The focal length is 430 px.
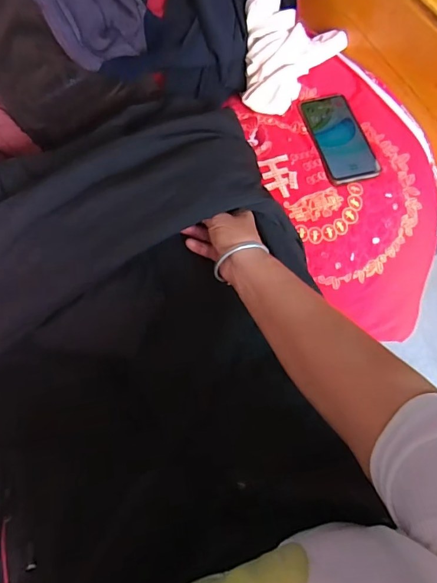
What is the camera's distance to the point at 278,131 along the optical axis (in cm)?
64.7

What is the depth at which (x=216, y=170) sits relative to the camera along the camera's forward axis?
1.647ft

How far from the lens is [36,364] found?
0.476 m

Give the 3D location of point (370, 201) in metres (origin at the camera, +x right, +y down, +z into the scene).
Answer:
(0.209, -0.127, 0.599)

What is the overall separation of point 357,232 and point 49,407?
447 mm

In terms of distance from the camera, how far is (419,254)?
0.630 meters

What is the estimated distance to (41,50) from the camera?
636mm

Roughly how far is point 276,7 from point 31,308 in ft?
1.891

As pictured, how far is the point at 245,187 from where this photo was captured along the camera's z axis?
51.0 cm

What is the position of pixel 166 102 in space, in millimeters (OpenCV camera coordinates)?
(-75, -273, 606)

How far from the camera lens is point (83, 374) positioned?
0.490 meters

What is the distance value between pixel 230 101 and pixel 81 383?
1.629ft

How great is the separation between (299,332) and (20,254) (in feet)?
1.001

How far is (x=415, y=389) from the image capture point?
0.363 m

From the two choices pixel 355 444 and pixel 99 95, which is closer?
pixel 355 444

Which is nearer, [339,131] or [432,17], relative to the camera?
[432,17]

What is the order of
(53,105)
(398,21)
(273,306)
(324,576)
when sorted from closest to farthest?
(324,576) < (273,306) < (398,21) < (53,105)

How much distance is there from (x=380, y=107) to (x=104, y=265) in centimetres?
47.8

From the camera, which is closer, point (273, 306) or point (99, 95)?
point (273, 306)

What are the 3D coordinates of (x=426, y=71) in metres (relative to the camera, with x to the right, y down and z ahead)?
(0.280, -0.297, 0.572)

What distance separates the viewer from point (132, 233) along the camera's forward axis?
1.568ft

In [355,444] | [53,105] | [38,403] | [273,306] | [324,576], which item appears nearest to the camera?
[324,576]

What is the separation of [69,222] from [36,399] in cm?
19.9
